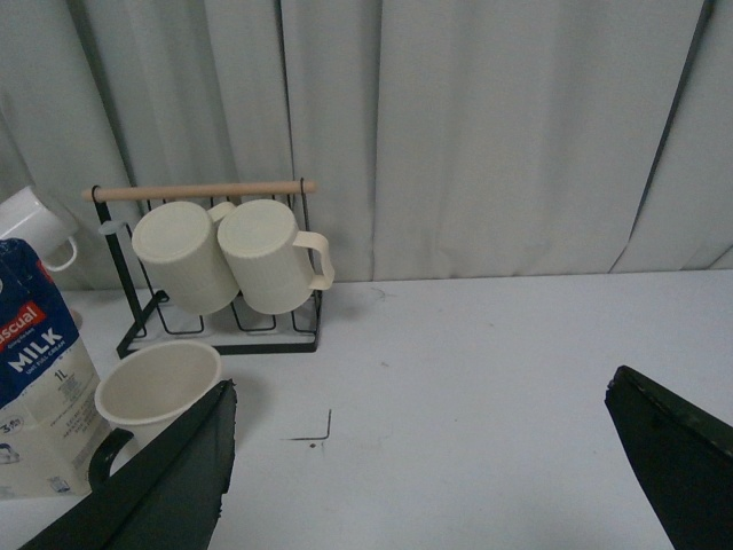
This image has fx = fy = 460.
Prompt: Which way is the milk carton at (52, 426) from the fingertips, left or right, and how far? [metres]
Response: Left: 0.234 m

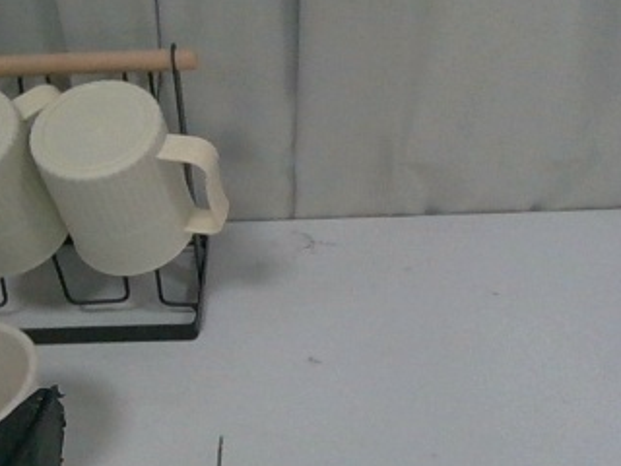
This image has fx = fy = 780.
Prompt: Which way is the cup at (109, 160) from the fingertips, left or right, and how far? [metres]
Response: Left: 0.102 m

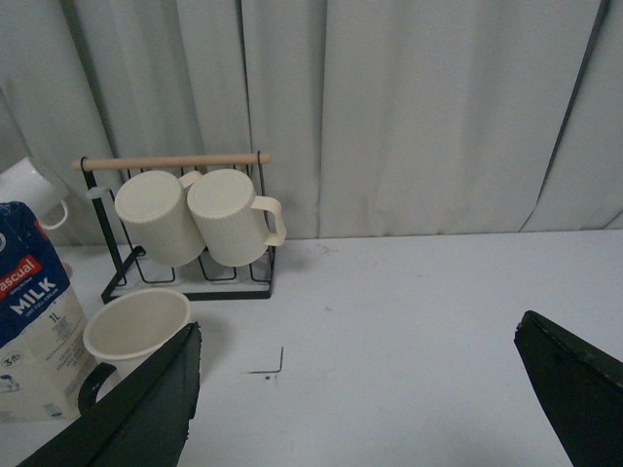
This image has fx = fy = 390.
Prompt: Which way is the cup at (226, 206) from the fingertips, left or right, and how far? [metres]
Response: Left: 0.101 m

